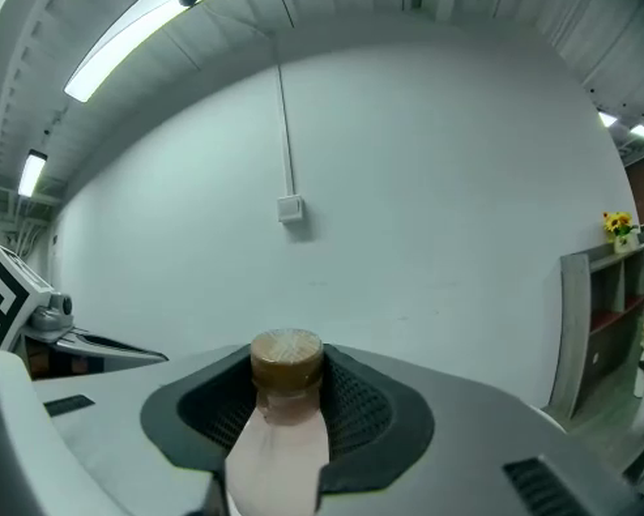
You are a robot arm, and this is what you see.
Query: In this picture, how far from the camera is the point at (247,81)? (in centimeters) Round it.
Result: approx. 81 cm
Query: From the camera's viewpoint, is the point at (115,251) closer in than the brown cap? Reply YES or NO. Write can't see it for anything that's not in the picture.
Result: NO
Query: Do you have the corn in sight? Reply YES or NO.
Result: NO
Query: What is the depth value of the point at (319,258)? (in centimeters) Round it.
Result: approx. 69 cm
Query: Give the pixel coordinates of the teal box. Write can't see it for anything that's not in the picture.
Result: can't see it
